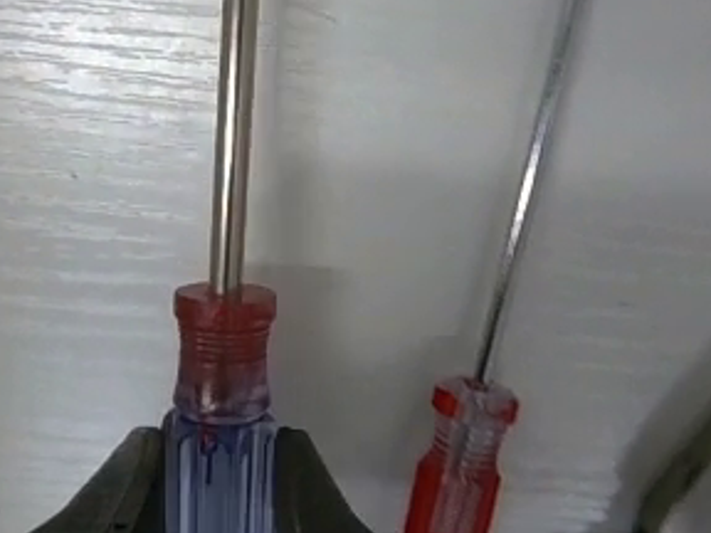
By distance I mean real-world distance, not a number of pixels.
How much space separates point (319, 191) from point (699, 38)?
58 mm

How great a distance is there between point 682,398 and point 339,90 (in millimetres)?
72

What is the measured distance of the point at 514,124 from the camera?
5.81 inches

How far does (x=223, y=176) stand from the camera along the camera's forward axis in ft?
0.46

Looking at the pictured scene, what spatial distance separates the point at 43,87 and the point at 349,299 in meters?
0.06

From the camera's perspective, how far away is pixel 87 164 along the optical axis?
5.88 inches

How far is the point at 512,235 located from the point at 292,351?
1.52 inches

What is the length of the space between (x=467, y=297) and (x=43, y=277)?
68 millimetres

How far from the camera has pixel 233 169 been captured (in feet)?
0.46

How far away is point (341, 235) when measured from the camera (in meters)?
0.15

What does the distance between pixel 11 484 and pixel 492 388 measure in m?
0.08

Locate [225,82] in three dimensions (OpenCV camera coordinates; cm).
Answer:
(-1.9, -2.6, 14.0)

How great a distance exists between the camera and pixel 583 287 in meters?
0.15

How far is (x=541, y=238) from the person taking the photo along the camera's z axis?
15.1 centimetres

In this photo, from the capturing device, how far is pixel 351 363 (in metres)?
0.16

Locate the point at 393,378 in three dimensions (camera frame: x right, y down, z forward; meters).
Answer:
(0.006, 0.018, 0.157)

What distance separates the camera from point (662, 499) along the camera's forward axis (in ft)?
0.51

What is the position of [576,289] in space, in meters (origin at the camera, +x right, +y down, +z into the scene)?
(0.034, 0.004, 0.153)
